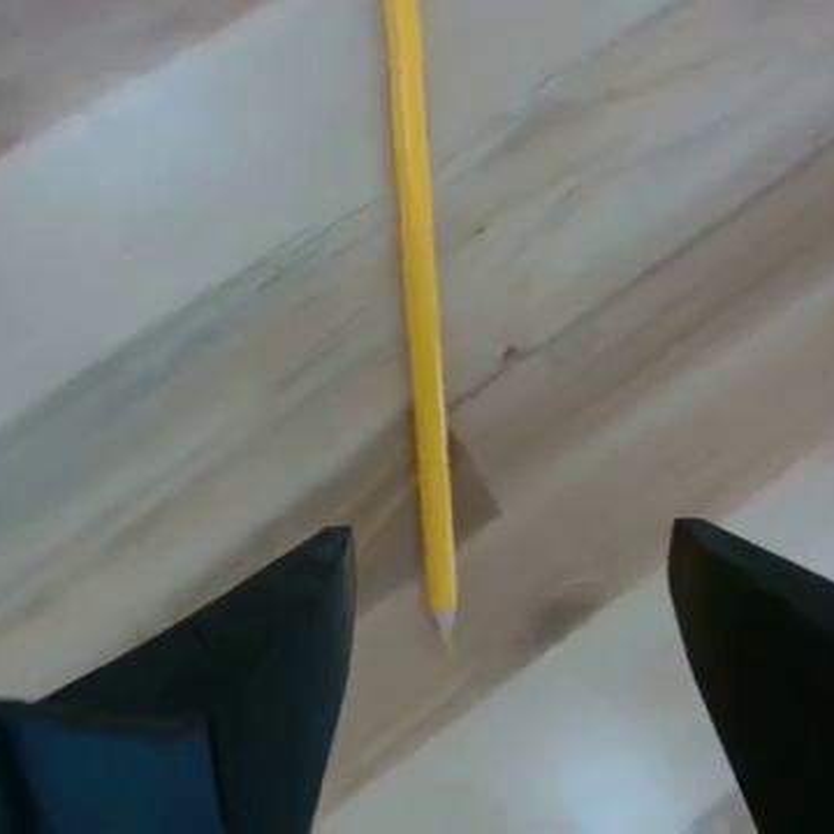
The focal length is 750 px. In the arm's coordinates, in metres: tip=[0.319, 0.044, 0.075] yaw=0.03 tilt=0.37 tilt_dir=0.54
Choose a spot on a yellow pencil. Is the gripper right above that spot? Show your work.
Yellow pencil: at (415, 304)
Spot straight below the gripper: (378, 449)
Offset right in the picture ~ 0.009 m
Offset up in the picture ~ 0.035 m
Picture right, in the arm's axes = (cos(yaw), sin(yaw)) = (cos(0.03), sin(0.03)) = (1.000, 0.030)
Picture up, in the arm's axes = (-sin(yaw), cos(yaw)) = (-0.030, 1.000)
Move = offset right * picture right + offset up * picture up = 0.009 * (1.000, 0.030) + 0.035 * (-0.030, 1.000) = (0.008, 0.035) m
Goal = tip + move = (0.319, 0.044) + (0.008, 0.035) = (0.327, 0.079) m
Distance to move = sqrt(0.008**2 + 0.035**2) = 0.036 m
Lined up (within 0.02 m)? 0.036 >= 0.02, so no
